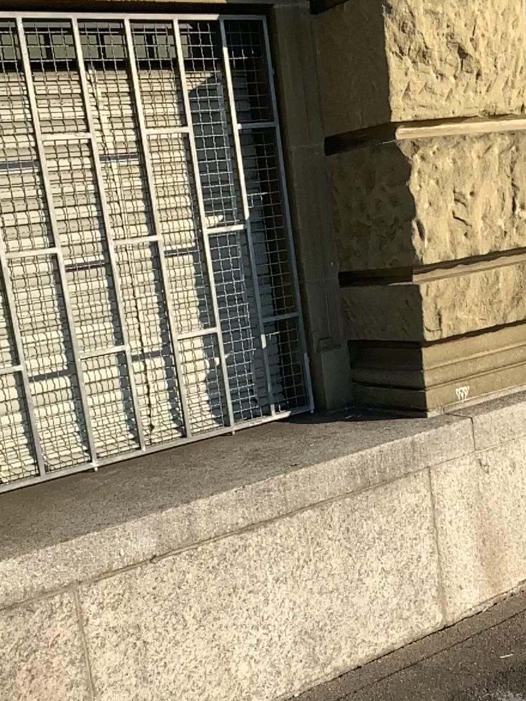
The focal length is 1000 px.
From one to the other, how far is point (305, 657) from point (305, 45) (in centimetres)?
225

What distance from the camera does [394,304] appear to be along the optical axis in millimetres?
3799

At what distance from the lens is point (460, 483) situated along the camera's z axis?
3595 mm

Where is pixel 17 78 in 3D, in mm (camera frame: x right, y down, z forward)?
(-817, -904, 3384)

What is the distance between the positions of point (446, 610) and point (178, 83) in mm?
2149

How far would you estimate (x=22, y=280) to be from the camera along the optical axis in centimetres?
344

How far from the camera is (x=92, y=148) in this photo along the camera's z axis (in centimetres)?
356

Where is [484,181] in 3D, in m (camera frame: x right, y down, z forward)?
(0.83, -0.63, 3.81)

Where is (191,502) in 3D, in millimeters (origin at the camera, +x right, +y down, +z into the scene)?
(-209, 446, 2919)

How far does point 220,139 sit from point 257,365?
2.90 ft

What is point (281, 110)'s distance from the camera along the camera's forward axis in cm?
391

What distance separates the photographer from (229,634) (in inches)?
119

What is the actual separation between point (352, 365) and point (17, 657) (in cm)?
181

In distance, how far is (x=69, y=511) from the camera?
292cm

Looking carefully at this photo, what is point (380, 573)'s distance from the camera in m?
3.37

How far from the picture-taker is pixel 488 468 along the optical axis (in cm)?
368
